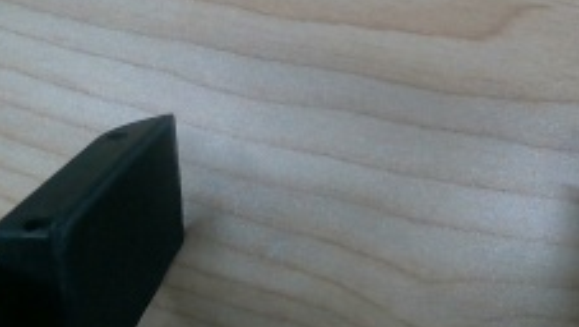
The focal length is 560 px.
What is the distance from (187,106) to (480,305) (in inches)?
2.75

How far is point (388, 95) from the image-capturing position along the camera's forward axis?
115mm

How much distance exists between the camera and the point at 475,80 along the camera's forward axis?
0.378 ft

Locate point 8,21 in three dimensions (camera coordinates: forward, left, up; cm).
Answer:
(13.1, 6.4, 3.3)

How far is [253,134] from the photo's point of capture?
11.5 cm

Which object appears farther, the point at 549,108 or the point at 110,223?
the point at 549,108

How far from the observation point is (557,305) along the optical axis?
96 mm

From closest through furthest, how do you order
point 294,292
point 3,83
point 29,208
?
1. point 29,208
2. point 294,292
3. point 3,83

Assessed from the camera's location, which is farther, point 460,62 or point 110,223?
point 460,62

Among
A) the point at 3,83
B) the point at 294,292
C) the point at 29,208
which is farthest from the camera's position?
the point at 3,83

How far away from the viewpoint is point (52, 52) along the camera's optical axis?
0.13m

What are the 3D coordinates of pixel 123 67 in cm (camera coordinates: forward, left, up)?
(12.4, 3.6, 2.1)

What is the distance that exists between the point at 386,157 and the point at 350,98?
0.60 inches

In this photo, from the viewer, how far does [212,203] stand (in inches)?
4.31

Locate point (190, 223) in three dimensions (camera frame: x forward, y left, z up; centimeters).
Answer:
(10.8, 1.9, -1.1)

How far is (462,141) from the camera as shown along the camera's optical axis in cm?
11.0

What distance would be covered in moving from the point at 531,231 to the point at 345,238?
3.5 cm

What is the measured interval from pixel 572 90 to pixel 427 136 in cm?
3.4

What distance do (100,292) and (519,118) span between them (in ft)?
0.28

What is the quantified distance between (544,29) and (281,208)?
71 millimetres

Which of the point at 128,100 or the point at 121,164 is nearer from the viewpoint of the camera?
the point at 121,164

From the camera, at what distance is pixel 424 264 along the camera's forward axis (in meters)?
0.10

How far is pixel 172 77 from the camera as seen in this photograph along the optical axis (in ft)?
0.40
